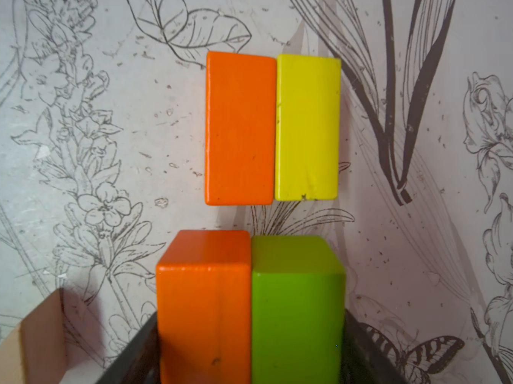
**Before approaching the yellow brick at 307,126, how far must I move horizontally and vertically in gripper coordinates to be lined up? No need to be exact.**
right by 24 mm / up by 57 mm

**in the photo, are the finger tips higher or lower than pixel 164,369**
higher

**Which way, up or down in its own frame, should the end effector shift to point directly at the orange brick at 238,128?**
up

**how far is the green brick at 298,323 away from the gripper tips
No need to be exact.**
about 22 mm

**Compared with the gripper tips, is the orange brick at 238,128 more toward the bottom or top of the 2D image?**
top

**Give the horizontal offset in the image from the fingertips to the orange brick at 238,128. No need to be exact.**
left by 6 mm

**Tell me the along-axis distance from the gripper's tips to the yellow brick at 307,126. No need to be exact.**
about 49 mm

